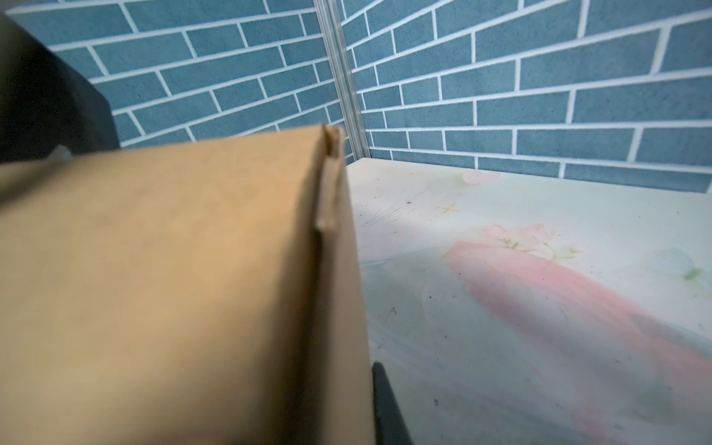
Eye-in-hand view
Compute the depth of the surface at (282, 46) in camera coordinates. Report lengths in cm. ~50.4 cm
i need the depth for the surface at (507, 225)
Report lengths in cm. ~26.3 cm
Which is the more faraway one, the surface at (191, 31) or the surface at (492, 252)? The surface at (191, 31)
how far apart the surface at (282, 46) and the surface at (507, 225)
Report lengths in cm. ~52.5 cm
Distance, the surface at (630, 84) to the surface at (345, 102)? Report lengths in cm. ~48.9 cm
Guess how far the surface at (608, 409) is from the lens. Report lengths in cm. ~12.5 cm
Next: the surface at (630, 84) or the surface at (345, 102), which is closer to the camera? The surface at (630, 84)
